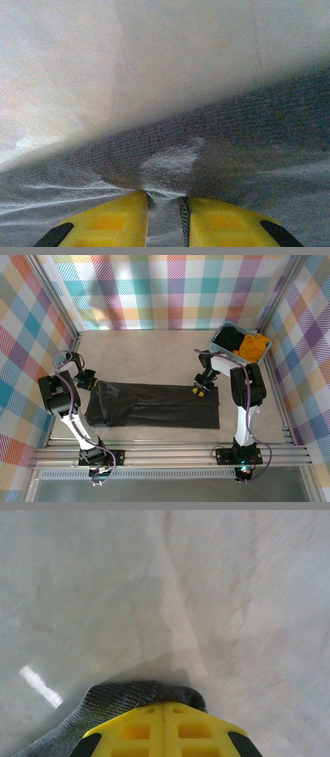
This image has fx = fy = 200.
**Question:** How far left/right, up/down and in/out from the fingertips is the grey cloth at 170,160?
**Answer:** 0.001 m to the right / 0.031 m up / 0.011 m back

